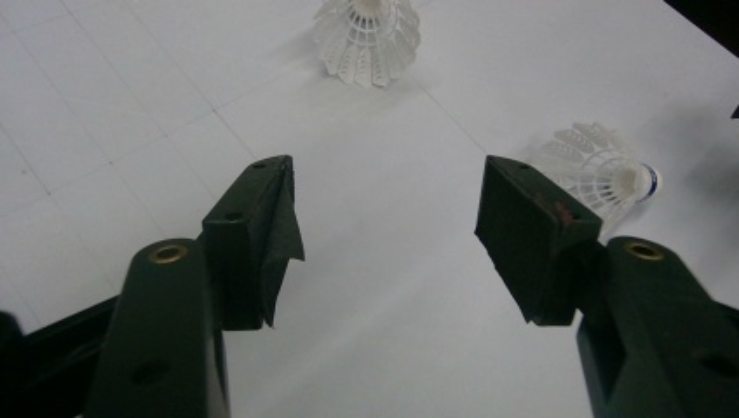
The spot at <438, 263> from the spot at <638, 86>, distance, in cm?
Close to 23.8 cm.
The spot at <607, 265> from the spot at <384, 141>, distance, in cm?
Close to 17.3 cm.
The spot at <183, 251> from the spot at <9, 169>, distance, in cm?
Close to 17.8 cm.
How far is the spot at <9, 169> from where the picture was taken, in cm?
About 18.3 cm from the camera.
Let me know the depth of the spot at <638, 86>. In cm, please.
It's 30.1 cm away.
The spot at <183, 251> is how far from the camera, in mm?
It's roughly 76 mm from the lens.
